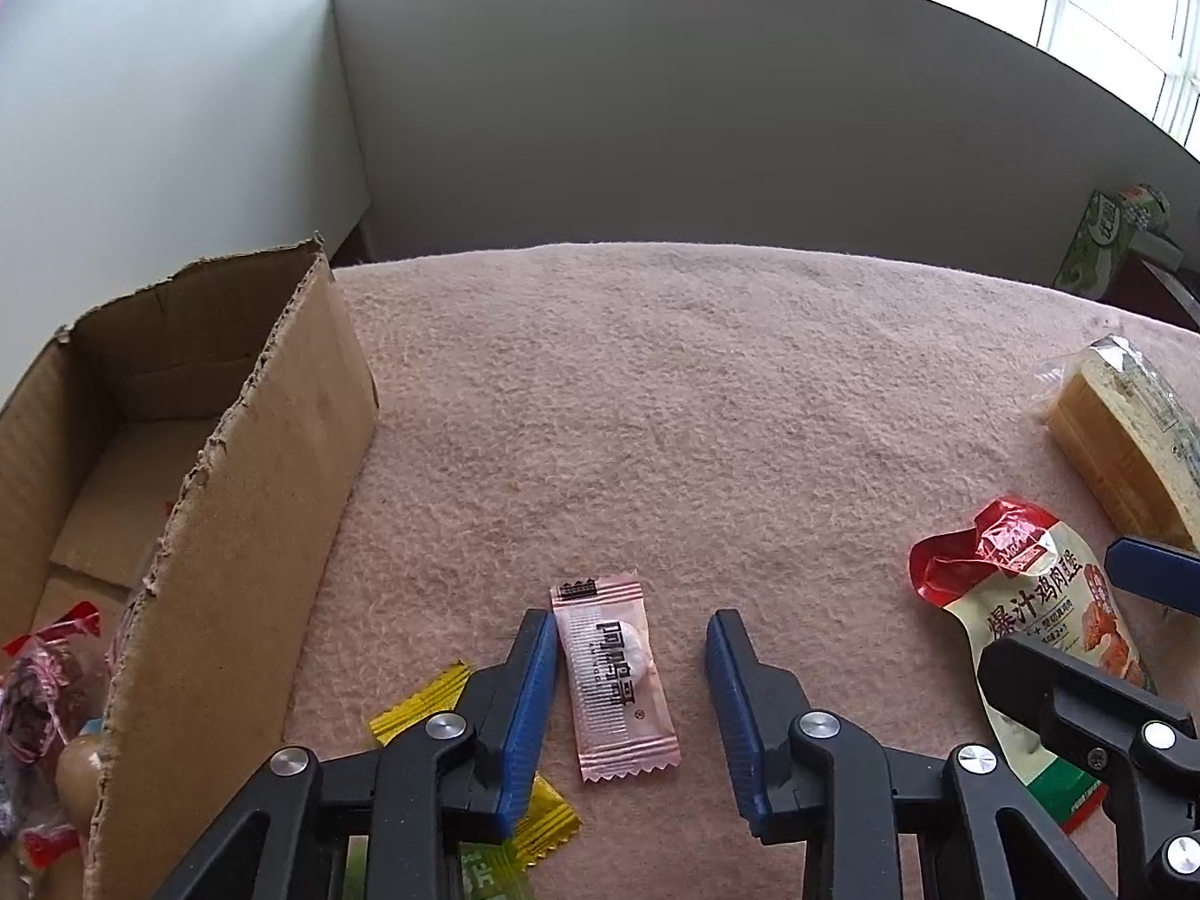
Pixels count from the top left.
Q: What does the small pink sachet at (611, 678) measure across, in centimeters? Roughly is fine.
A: 2 cm.
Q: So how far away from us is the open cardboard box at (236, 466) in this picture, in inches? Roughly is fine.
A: 3 in.
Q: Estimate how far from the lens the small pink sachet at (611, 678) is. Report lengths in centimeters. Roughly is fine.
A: 12 cm.
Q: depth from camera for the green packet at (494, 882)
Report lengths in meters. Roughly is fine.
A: 0.08 m.
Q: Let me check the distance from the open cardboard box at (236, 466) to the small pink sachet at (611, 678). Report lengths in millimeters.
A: 93 mm.
